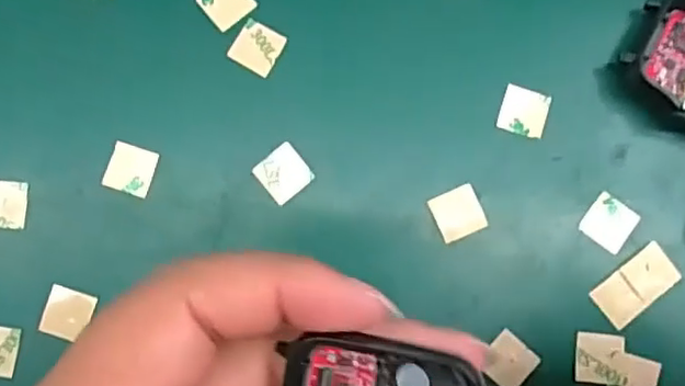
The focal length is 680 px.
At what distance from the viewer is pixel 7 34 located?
0.723ft

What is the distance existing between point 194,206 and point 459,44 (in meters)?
0.105

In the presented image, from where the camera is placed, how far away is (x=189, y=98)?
0.742 feet

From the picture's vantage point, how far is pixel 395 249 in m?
0.224

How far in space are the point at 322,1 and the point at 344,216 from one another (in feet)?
0.243

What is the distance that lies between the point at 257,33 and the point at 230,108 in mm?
27

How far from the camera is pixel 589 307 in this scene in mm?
226

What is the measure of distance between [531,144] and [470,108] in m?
0.023

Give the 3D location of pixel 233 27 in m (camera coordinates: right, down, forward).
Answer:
(-0.037, -0.056, 0.228)

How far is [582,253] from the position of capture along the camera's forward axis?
0.227 meters

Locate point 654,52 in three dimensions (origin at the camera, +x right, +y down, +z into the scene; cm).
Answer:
(10.1, -4.6, 22.6)

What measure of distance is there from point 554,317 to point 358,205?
0.073 meters

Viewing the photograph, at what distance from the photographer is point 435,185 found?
0.227 metres

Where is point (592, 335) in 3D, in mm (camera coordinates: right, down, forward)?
(81, 46, 225)

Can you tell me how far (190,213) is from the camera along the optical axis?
0.721 ft

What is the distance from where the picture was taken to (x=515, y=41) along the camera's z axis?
0.235 meters

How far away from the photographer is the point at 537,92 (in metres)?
0.232

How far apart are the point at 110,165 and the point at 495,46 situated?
136mm
